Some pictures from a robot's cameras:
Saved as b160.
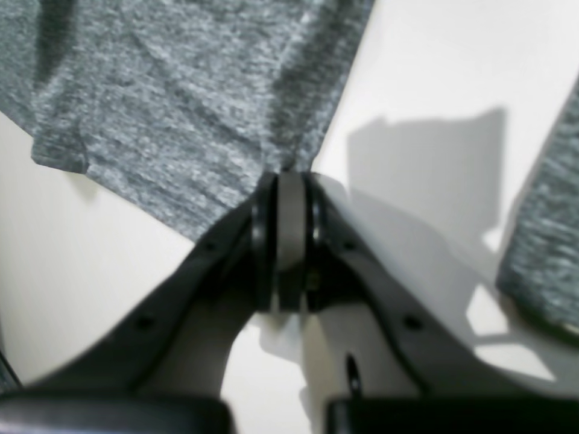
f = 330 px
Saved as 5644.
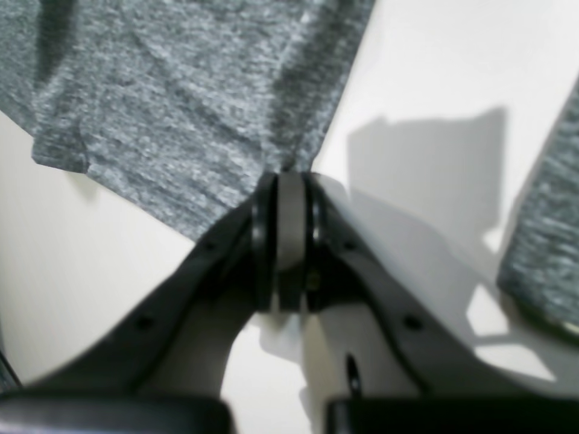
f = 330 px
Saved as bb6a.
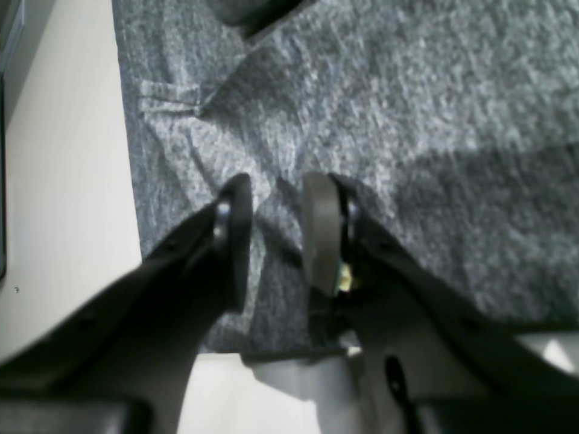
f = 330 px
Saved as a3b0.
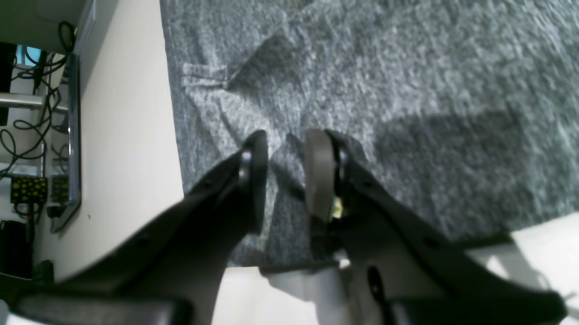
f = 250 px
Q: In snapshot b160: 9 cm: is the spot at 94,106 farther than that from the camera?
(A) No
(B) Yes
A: (B)
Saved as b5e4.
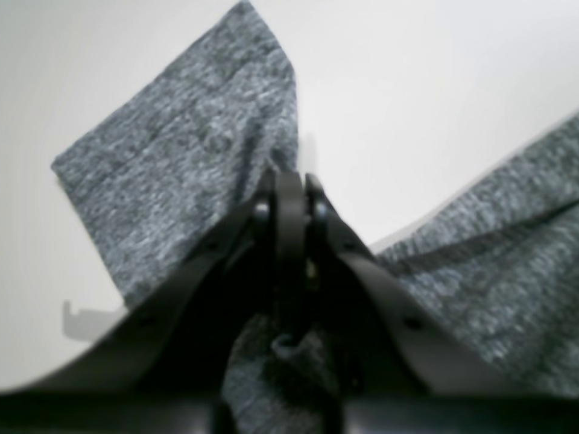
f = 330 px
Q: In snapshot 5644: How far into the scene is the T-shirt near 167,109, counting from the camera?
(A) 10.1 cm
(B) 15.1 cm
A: (B)
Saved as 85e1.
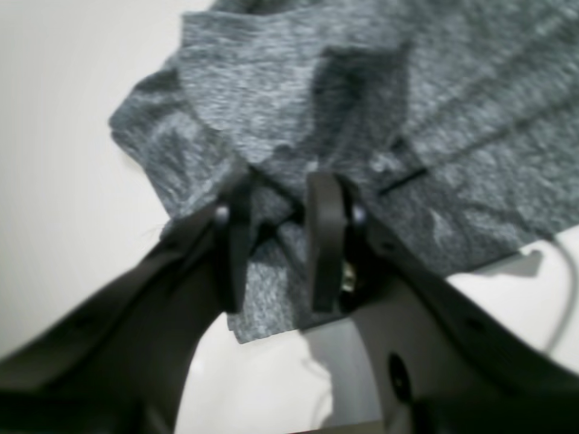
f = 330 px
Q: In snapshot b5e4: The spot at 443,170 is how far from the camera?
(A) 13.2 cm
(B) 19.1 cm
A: (A)
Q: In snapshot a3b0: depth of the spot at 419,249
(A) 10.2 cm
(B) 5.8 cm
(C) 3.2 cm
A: (B)
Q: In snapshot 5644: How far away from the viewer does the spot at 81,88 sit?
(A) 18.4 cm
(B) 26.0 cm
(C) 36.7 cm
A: (A)
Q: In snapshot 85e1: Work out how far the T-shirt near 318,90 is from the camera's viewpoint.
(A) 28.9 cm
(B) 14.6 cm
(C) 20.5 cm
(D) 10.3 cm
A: (B)
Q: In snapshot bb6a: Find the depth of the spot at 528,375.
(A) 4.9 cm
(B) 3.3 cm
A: (A)
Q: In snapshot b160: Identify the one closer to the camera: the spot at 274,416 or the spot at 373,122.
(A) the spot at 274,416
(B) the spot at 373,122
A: (B)
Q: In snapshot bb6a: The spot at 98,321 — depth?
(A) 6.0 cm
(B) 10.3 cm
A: (A)
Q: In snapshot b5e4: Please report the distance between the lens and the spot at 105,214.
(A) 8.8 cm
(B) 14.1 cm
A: (B)
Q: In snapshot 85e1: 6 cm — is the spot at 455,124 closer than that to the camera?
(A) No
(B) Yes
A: (A)
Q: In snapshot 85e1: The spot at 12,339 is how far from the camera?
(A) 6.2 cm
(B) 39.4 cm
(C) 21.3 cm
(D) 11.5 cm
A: (B)
